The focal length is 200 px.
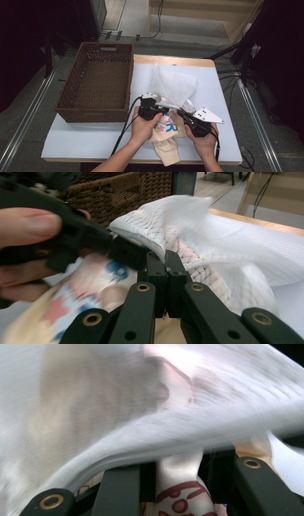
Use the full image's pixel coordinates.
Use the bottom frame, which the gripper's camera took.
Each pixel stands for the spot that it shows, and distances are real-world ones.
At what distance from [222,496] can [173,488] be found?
2.3 cm

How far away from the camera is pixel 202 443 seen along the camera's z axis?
0.073 m

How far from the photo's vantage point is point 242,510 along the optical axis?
0.070 meters

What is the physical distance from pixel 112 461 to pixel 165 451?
0.066 ft

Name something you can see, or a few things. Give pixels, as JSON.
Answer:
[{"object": "white mesh bag", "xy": [99, 403]}]

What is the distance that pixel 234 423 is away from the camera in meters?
0.073

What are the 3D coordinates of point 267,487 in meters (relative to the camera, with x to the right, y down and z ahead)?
(0.036, 0.018, 0.061)

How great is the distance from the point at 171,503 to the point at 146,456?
20 millimetres

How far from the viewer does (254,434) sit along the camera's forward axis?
7.5cm

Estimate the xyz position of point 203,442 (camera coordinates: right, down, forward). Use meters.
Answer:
(0.019, 0.005, 0.073)

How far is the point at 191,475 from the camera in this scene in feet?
0.245

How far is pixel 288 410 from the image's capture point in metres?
0.075

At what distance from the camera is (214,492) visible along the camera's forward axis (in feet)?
0.264

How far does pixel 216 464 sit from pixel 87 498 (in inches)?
1.96

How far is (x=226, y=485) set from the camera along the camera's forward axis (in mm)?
79
